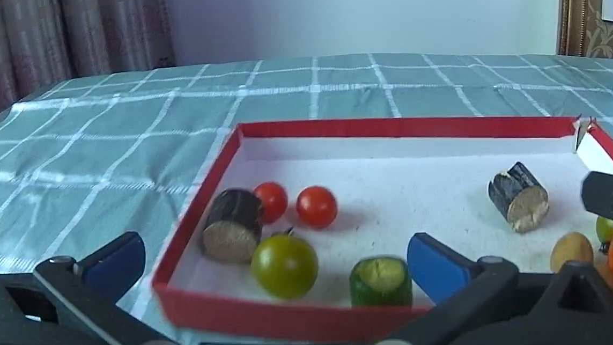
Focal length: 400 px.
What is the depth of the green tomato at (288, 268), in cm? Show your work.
Physical span ≈ 3.5 cm
Edges: (254, 252), (315, 281)
Apparent span = √((315 − 254)² + (281 − 252)²) = 68 px
Depth = focal length × physical span / apparent span = 400 × 3.5 / 68 = 20.6 cm
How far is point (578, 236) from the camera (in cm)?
17.3
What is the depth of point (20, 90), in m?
0.806
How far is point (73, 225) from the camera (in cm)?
27.4
